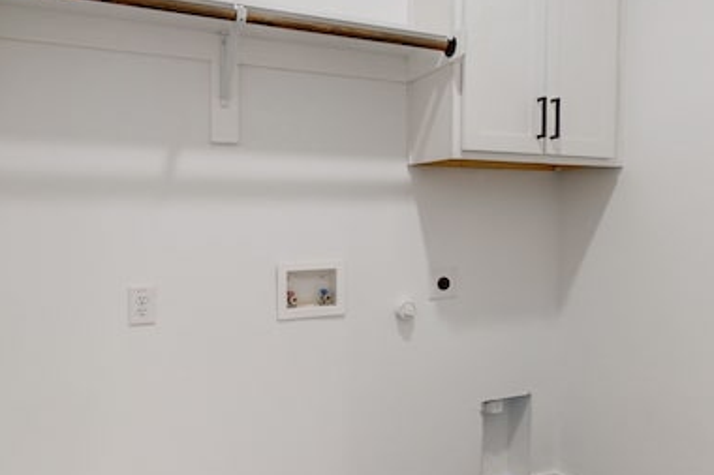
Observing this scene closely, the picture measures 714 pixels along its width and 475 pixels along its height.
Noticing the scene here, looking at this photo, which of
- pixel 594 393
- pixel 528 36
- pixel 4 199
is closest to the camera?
pixel 4 199

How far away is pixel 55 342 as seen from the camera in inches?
64.3

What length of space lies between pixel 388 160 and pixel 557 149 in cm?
63

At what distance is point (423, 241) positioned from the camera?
211 centimetres

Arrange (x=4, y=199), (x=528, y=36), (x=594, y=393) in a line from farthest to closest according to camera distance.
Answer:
(x=594, y=393) > (x=528, y=36) > (x=4, y=199)

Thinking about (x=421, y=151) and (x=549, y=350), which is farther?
(x=549, y=350)

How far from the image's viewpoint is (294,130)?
1870mm

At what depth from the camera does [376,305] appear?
2.05m

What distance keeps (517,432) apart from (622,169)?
126 centimetres

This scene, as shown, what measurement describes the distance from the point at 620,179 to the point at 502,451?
4.37 feet

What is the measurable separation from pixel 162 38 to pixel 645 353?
206 cm

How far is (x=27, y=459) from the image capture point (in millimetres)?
1624

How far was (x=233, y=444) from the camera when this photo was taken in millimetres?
1862

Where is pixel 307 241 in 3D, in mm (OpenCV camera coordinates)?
(-178, 11, 1918)

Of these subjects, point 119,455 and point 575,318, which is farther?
point 575,318

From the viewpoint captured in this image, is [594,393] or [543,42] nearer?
[543,42]

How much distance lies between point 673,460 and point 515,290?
0.84 meters

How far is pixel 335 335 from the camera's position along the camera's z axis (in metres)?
1.99

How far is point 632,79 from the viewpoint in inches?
79.0

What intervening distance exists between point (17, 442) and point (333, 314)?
1.04 meters

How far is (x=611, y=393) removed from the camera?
2.15 m

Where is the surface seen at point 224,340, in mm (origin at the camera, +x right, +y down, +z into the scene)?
(-450, 351, 1826)

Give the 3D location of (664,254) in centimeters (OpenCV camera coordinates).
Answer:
(113, 6, 191)
